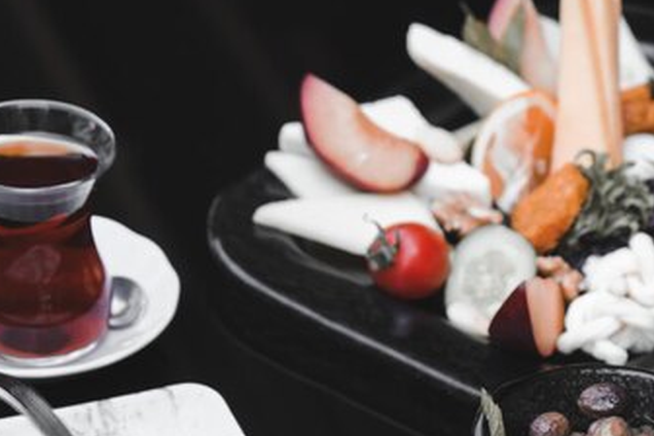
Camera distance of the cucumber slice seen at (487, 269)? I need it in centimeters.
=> The camera is 96.3 cm from the cucumber slice seen at (487, 269).
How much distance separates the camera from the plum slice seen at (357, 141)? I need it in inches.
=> 40.1 in.
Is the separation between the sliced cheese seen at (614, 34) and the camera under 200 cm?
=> yes
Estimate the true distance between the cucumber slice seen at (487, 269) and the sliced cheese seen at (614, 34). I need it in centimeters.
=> 14.0 cm or so.
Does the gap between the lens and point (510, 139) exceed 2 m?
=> no
